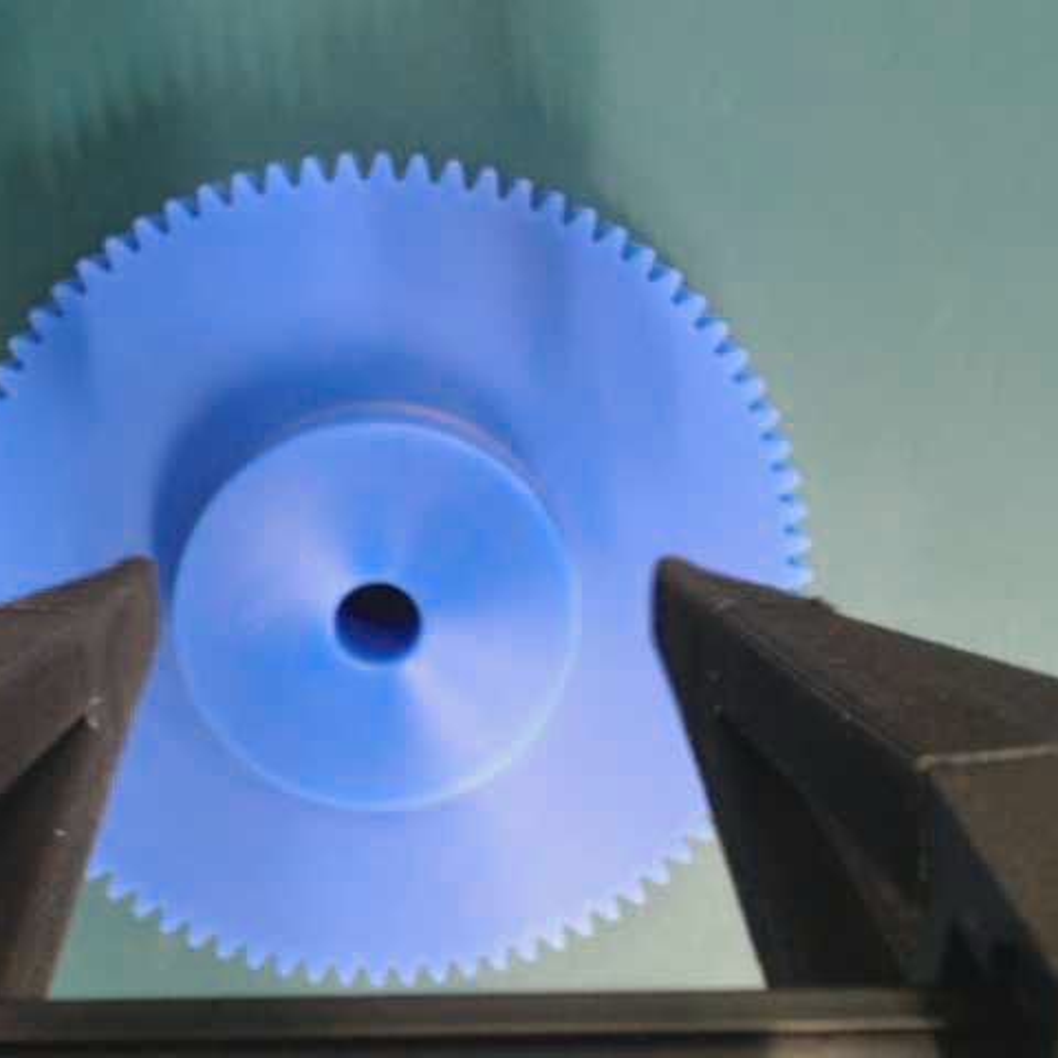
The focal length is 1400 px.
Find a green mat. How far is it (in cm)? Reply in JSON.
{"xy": [918, 265], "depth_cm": 20.9}
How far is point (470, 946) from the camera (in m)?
0.21
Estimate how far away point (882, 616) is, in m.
0.22
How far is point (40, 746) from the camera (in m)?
0.13
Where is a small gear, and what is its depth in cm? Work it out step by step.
Location: (369, 589)
Edge pixels: (194, 199), (591, 927)
Size in the image = sqrt((591 - 194)^2 + (927 - 199)^2) = 829 px
True size ≈ 12.2 cm
Distance = focal length * true size / size in the image = 1400 * 12.2 / 829 = 20.6 cm
